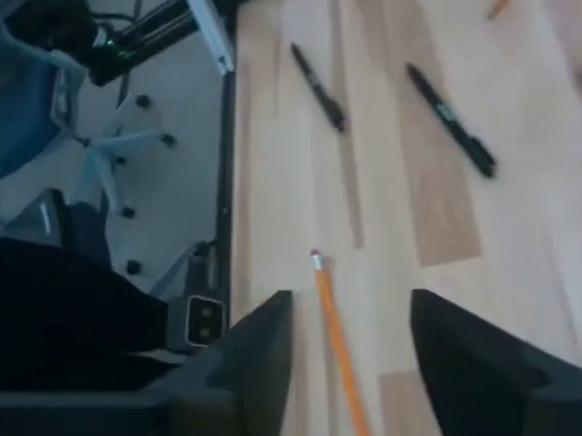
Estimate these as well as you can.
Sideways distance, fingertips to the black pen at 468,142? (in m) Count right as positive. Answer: 0.112
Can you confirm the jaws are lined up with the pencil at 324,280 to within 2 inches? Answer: no
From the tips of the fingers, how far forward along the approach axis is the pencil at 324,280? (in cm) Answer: 22.1
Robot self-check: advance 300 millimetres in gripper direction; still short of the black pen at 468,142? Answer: no
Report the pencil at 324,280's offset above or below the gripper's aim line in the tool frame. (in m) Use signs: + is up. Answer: -0.107
